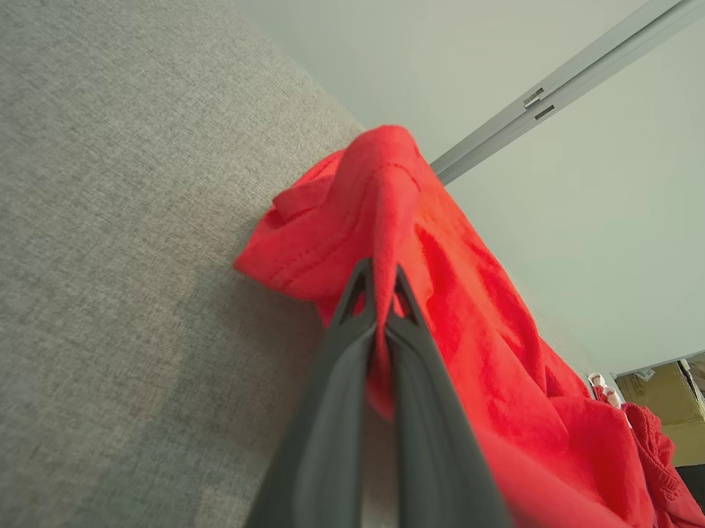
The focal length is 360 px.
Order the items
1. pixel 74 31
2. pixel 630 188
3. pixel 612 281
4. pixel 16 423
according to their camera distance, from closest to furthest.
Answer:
pixel 16 423
pixel 74 31
pixel 630 188
pixel 612 281

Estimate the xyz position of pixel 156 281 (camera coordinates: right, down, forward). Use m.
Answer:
(-0.068, 0.006, 0.128)

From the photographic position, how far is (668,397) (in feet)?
3.206

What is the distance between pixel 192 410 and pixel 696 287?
1082 millimetres

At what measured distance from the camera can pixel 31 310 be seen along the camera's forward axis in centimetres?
10.2

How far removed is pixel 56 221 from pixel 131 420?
0.066 metres

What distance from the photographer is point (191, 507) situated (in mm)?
108

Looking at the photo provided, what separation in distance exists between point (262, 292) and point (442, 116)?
0.561m

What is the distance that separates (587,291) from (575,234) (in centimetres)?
19.1

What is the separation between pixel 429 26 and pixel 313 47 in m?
0.180

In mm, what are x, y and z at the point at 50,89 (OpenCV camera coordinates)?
(-112, -65, 131)

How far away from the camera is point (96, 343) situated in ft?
0.357

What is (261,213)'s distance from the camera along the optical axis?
0.571 feet

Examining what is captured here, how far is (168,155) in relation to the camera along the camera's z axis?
15.3 cm

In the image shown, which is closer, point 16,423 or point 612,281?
point 16,423

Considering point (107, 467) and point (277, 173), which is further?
point (277, 173)

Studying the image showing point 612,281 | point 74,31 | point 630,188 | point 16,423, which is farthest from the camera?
point 612,281

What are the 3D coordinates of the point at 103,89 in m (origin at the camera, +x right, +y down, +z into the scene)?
(-0.102, -0.072, 0.146)

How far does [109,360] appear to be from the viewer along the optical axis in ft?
0.359

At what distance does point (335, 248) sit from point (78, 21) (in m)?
0.155

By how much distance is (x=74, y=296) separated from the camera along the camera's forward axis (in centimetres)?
11.0

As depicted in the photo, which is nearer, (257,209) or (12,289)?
(12,289)

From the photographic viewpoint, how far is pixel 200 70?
19.2cm
